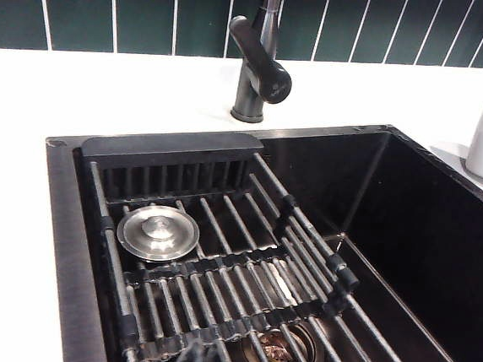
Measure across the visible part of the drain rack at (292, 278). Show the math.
Physical span ~ 19.7 cm
Opposite edges: (115, 297), (341, 258)
Apparent span = sqrt((341 - 115)**2 + (297 - 258)**2) = 229 px
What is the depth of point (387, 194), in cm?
60.1
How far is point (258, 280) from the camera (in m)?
0.400
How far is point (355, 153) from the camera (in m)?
0.583
